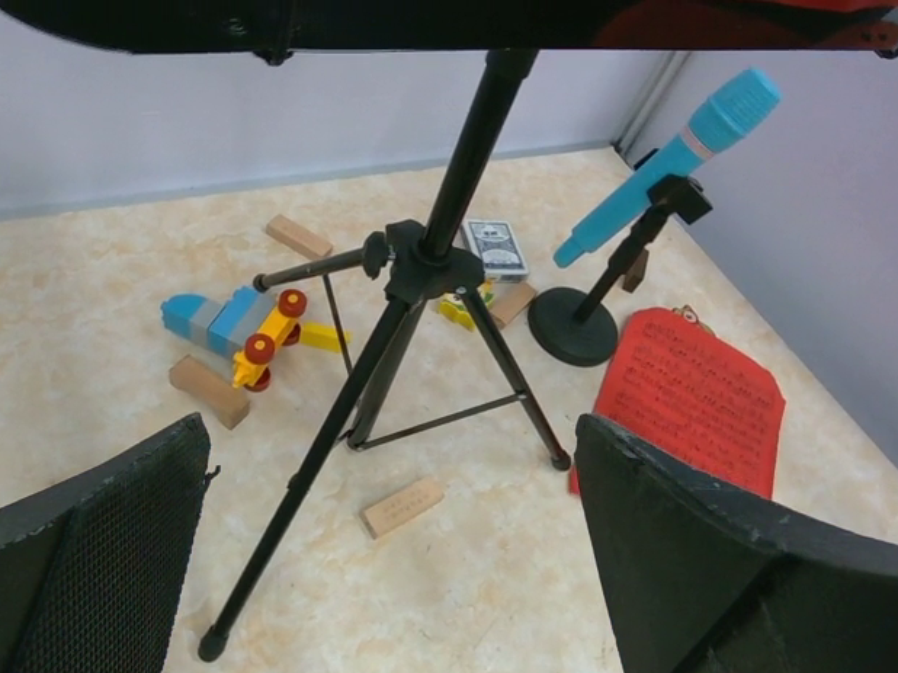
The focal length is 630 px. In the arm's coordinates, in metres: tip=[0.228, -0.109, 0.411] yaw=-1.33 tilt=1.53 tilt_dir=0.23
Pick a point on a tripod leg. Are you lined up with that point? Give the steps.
Tripod leg: at (393, 319)
Going straight down, the gripper lands: below the picture
Error right in the picture ≈ 0.034 m
Error up in the picture ≈ 0.174 m
Picture right, in the arm's axes = (cos(yaw), sin(yaw)) = (cos(-1.33), sin(-1.33)) = (0.238, -0.971)
Picture up, in the arm's axes = (-sin(yaw), cos(yaw)) = (0.971, 0.238)
Move = error right × picture right + error up × picture up = 0.034 × (0.238, -0.971) + 0.174 × (0.971, 0.238) = (0.177, 0.008) m
New position = tip + move = (0.228, -0.109) + (0.177, 0.008) = (0.405, -0.101) m
Length of the move = √(0.177² + 0.008²) = 0.177 m
Lined up (within 0.02 m)? 0.177 ≥ 0.02, so no
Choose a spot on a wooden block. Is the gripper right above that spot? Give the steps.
Wooden block: at (414, 500)
Going straight down, the gripper lands: below the picture
Error right in the picture ≈ 0.104 m
Error up in the picture ≈ 0.162 m
Picture right, in the arm's axes = (cos(yaw), sin(yaw)) = (cos(-1.33), sin(-1.33)) = (0.238, -0.971)
Picture up, in the arm's axes = (-sin(yaw), cos(yaw)) = (0.971, 0.238)
Move = error right × picture right + error up × picture up = 0.104 × (0.238, -0.971) + 0.162 × (0.971, 0.238) = (0.182, -0.062) m
New position = tip + move = (0.228, -0.109) + (0.182, -0.062) = (0.410, -0.171) m
Length of the move = √(0.182² + (-0.062)²) = 0.192 m
Lined up (within 0.02 m)? 0.192 ≥ 0.02, so no
